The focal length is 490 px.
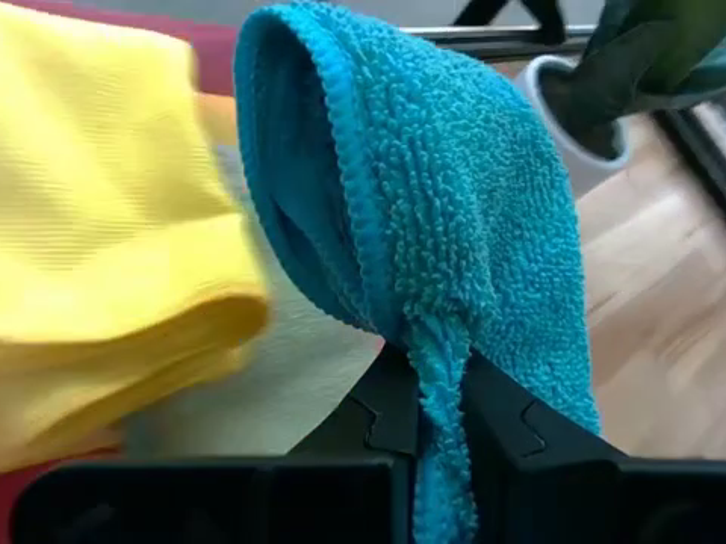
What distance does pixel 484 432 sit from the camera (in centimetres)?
6.5

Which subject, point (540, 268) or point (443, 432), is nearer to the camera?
point (443, 432)

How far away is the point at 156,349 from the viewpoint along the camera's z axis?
16.4 centimetres

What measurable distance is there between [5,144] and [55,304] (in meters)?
0.057

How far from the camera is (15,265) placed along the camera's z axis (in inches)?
6.34

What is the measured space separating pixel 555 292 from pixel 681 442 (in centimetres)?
32.1

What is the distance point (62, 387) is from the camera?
15.1cm

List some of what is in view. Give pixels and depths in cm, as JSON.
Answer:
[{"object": "paler cloth", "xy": [282, 378], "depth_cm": 22.0}, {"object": "yellow towel", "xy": [56, 259], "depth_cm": 16.6}, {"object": "teal towel", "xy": [434, 195], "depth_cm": 8.8}]

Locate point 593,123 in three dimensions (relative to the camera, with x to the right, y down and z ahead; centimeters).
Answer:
(16.0, -10.3, 33.0)

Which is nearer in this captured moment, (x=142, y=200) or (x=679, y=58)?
(x=142, y=200)

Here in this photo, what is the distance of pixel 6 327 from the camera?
0.480 ft

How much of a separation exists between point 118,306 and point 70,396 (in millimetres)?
30

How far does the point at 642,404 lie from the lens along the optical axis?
0.342m

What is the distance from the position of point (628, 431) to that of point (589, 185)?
0.568 feet

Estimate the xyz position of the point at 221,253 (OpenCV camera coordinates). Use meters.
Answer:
(-0.051, -0.007, 0.182)

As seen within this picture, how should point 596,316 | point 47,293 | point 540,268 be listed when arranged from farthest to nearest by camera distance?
point 596,316 > point 47,293 > point 540,268

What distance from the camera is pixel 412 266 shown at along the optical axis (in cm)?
8.7

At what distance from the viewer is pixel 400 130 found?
87 mm
